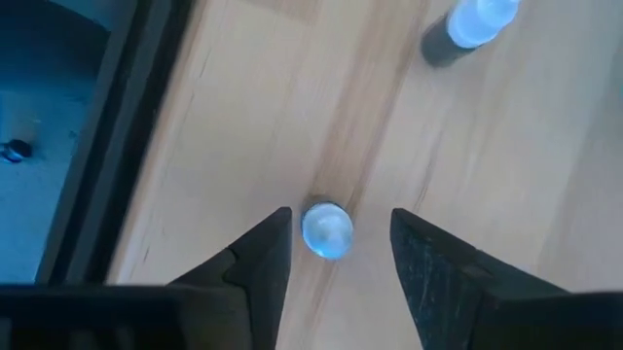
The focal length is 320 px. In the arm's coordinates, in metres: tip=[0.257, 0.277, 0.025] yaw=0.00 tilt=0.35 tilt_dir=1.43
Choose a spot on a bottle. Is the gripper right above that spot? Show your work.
Bottle: pixel (325, 219)
Where the gripper would land: (340, 228)
Error right in the picture ≈ -0.005 m
Error up in the picture ≈ 0.003 m
Picture right, in the arm's axes = (cos(yaw), sin(yaw)) = (cos(0.00), sin(0.00)) = (1.000, 0.000)
Picture up, in the arm's axes = (-sin(yaw), cos(yaw)) = (0.000, 1.000)
Move = error right · picture right + error up · picture up = -0.005 · (1.000, 0.000) + 0.003 · (0.000, 1.000) = (-0.005, 0.003) m
Goal = tip + move = (0.257, 0.277) + (-0.005, 0.003) = (0.252, 0.280) m
Length of the move = √((-0.005)² + 0.003²) = 0.006 m
Lined up (within 0.02 m)? 0.006 < 0.02, so yes
